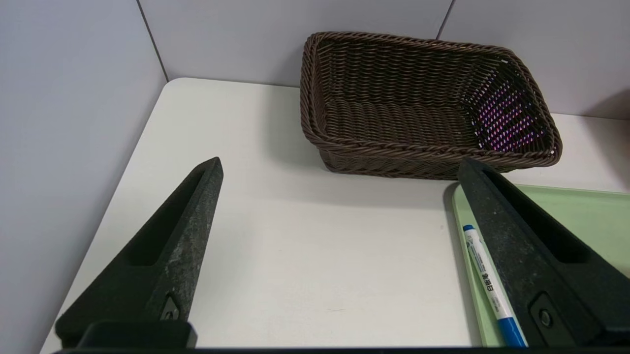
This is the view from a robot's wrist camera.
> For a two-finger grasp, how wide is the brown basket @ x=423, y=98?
I'd estimate 19.3cm.
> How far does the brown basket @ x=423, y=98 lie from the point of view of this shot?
Estimated at 49.5cm.
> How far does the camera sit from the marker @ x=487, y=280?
That's 35.0cm.
